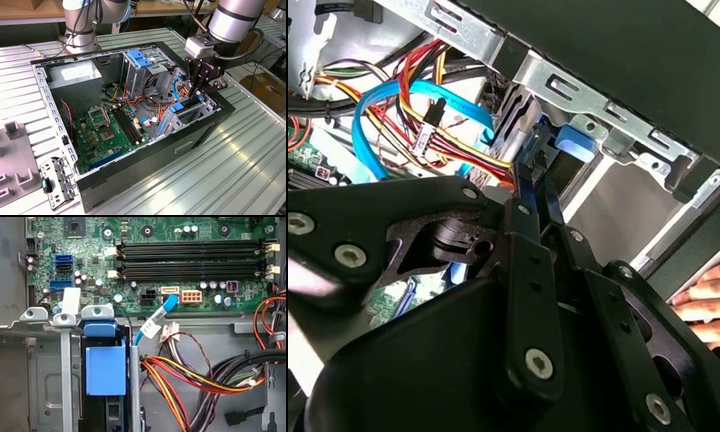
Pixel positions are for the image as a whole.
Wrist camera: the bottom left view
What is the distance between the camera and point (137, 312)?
0.317 meters

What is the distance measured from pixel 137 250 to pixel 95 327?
16.8cm

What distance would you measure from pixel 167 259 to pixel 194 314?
6.1 centimetres

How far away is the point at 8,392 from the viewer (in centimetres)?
23.9

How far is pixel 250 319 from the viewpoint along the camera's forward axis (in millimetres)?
327

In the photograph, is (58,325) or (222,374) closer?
(58,325)

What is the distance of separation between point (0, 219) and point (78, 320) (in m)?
0.141

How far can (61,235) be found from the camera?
30.8 cm

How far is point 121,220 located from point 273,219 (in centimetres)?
14.9

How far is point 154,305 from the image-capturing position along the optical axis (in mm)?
312

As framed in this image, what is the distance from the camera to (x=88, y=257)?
308mm

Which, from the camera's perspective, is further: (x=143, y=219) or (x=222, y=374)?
(x=143, y=219)

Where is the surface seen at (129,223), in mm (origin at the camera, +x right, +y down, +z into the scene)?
(-15, -100, 315)

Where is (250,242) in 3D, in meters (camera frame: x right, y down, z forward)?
(0.103, -0.078, 0.317)

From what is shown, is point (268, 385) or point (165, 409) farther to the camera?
point (165, 409)

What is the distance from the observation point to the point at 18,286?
28.0 centimetres

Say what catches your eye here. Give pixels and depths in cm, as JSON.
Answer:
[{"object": "disk", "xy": [105, 397], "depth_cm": 16.6}]

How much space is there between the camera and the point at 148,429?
314mm
